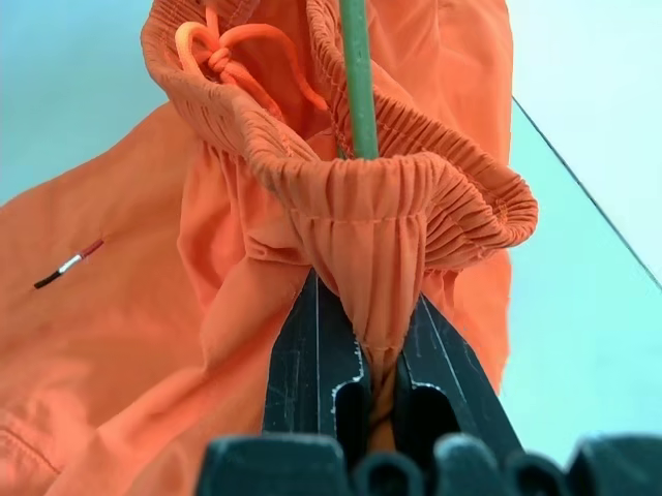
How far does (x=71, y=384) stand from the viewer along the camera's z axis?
15.6 centimetres

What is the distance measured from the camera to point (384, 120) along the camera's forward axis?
0.10 meters

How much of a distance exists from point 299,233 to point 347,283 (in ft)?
0.04

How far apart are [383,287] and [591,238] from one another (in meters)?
0.29

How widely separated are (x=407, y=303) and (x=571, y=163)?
32.3 centimetres

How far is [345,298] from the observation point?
0.217 feet

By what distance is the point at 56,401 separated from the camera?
0.497 ft

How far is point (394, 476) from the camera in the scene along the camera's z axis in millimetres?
55

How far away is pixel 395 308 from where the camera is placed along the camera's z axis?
65 mm

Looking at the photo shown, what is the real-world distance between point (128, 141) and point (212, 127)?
0.13 metres

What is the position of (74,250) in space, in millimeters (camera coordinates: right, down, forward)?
(-116, 2, 188)

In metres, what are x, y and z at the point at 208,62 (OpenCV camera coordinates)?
(-0.035, -0.056, 0.123)

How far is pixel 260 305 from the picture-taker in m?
0.10

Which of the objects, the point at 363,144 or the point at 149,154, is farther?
the point at 149,154

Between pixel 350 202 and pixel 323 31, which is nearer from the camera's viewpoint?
pixel 350 202

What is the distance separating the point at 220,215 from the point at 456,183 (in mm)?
85

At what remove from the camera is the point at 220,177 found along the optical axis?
12.9 centimetres

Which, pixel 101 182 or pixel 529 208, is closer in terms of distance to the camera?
pixel 529 208

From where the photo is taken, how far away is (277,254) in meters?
0.10

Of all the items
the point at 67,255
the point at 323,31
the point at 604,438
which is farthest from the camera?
the point at 67,255

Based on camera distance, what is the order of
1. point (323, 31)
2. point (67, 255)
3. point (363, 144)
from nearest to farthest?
point (363, 144)
point (323, 31)
point (67, 255)

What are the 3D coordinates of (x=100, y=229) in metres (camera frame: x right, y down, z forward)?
(-0.106, -0.008, 0.192)
